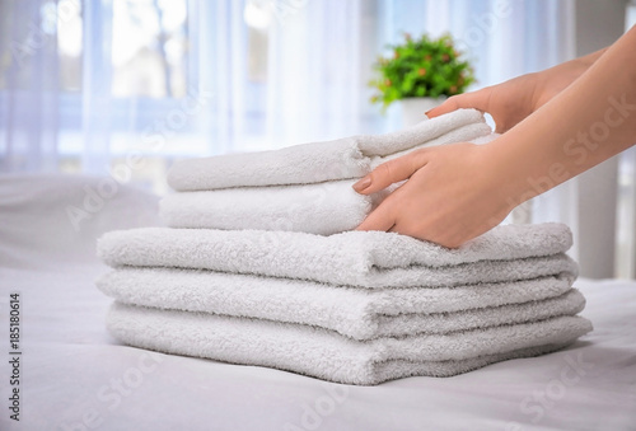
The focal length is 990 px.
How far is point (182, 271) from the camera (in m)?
0.897
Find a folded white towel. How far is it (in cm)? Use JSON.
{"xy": [332, 345], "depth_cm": 79.4}
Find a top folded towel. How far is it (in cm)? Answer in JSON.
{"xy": [323, 155], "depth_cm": 84.4}
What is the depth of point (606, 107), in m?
0.780
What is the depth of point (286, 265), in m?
0.817
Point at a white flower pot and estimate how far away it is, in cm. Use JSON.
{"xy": [416, 109], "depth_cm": 192.5}
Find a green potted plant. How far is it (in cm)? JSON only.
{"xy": [420, 75], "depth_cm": 193.8}
